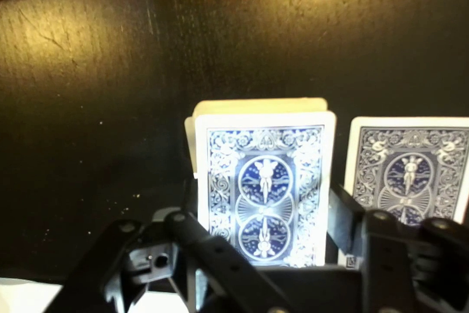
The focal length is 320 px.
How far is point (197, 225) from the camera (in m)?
0.116
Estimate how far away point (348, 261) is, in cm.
18.0
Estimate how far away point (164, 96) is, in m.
0.167
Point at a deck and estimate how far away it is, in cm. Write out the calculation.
Pixel: (266, 147)
Edge pixels: (197, 182), (329, 182)
Apparent span = 329 - 197 = 132 px
Real span ~ 6.2 cm
Distance = focal length * real span / apparent span = 320 * 6.2 / 132 = 15.0 cm
